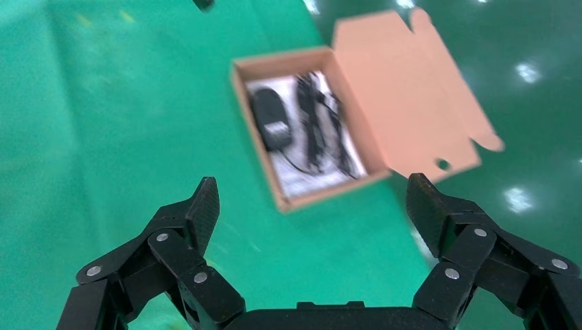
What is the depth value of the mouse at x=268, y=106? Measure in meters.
About 0.479 metres.

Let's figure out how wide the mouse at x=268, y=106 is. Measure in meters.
About 0.052 metres.

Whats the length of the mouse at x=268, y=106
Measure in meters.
About 0.105 metres.

